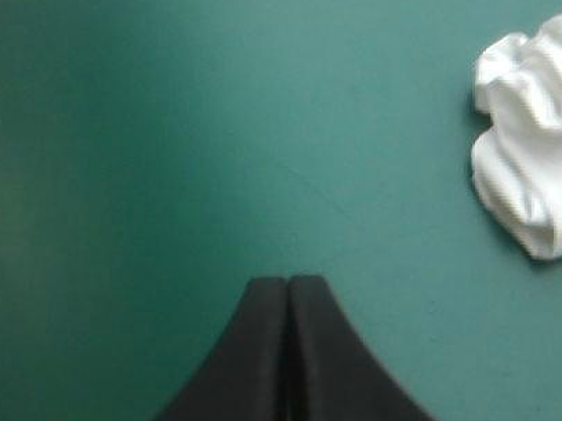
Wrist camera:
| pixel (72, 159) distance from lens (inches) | 18.8 |
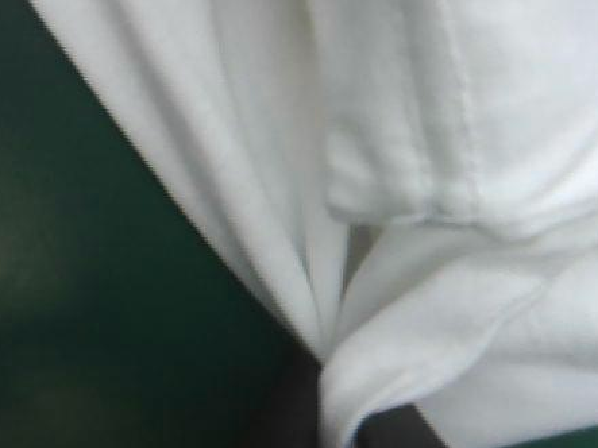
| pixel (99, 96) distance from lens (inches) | 4.3 |
